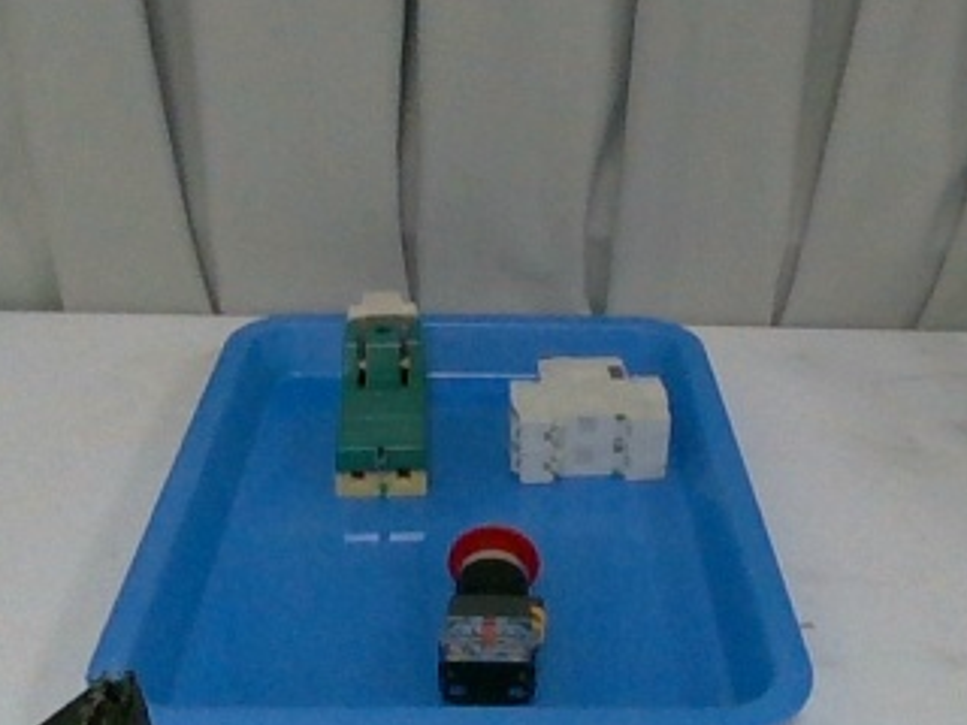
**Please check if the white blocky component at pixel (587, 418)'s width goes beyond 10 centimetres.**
no

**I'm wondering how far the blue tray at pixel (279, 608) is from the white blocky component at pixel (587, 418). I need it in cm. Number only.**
17.7

